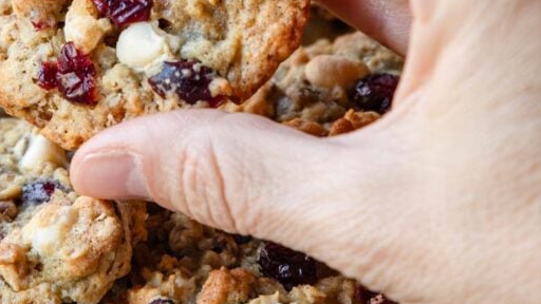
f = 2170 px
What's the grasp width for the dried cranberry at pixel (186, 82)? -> 8mm
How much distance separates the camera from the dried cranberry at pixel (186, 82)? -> 445mm
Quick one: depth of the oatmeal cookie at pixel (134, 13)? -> 454mm
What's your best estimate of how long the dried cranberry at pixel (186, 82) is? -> 15mm
